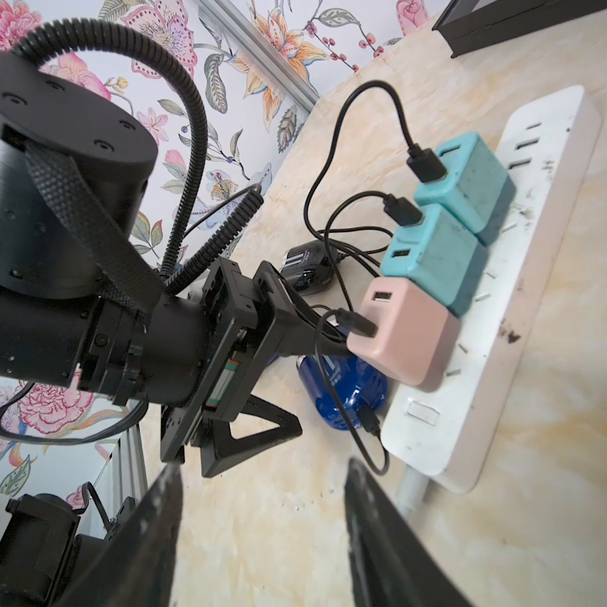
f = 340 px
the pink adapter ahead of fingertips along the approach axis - 7.4 cm
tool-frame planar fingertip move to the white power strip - 13.4 cm right / 0.8 cm up
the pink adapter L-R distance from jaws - 6.6 cm right
